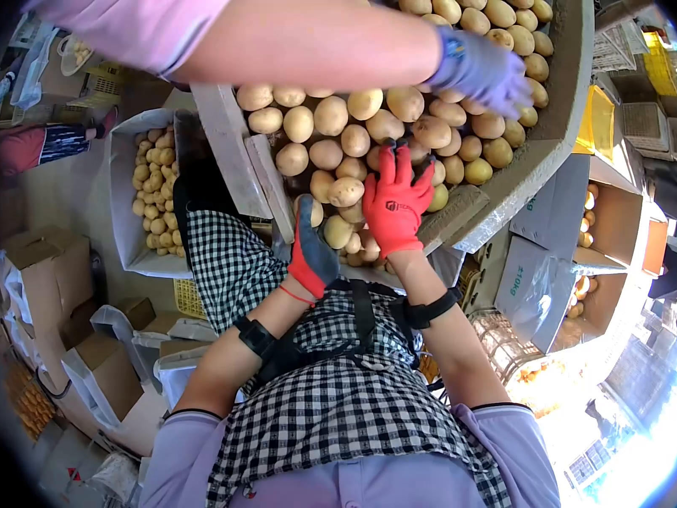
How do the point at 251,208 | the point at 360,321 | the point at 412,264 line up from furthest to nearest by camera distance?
the point at 360,321, the point at 412,264, the point at 251,208

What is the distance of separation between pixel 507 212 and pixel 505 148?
10.8cm

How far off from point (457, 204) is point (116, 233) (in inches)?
35.97

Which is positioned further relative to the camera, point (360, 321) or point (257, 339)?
point (360, 321)

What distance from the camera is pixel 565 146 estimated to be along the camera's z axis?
10.53 inches

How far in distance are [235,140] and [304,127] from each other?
110 millimetres

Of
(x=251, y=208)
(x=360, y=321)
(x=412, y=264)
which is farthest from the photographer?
(x=360, y=321)

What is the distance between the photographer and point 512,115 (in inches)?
8.97

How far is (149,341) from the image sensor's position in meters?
1.083

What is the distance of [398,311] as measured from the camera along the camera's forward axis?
392 millimetres

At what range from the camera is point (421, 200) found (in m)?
0.364

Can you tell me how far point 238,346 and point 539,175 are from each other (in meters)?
0.510

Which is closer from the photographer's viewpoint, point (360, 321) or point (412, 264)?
point (412, 264)

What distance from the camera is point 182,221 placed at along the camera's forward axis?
0.446m

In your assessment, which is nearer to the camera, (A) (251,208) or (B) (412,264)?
(A) (251,208)

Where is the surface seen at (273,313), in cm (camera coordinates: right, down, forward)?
(-8.9, 8.2, 34.7)

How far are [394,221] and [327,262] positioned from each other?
0.118 meters

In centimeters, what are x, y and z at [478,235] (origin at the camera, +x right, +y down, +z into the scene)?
(21.2, -2.7, 35.2)

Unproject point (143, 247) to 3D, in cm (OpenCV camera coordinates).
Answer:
(-68.3, -1.6, 72.1)

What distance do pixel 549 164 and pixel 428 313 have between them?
0.306 m

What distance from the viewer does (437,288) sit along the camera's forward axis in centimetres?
35.1

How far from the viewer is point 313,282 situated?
1.227ft

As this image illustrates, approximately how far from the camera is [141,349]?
3.612 feet
